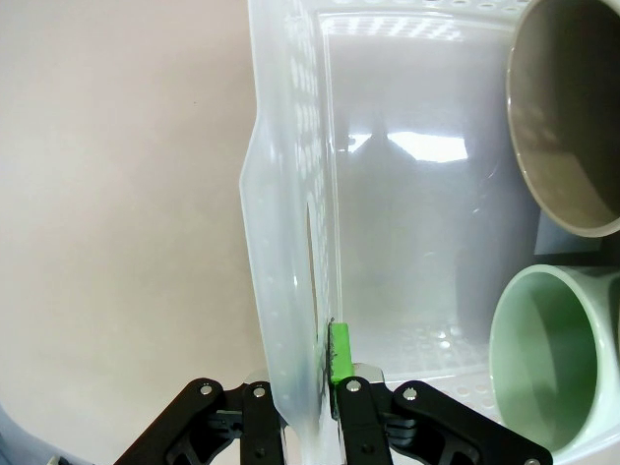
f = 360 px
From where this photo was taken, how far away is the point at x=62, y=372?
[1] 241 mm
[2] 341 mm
[1]
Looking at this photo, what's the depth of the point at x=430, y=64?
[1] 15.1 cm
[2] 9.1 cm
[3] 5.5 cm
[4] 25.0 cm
[1]
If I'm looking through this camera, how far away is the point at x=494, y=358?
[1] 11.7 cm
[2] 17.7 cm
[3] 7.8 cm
[2]
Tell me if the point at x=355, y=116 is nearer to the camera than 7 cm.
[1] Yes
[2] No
[2]
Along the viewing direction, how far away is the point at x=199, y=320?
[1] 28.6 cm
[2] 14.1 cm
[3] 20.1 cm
[3]
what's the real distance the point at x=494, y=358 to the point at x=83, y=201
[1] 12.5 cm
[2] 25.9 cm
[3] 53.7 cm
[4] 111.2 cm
[2]
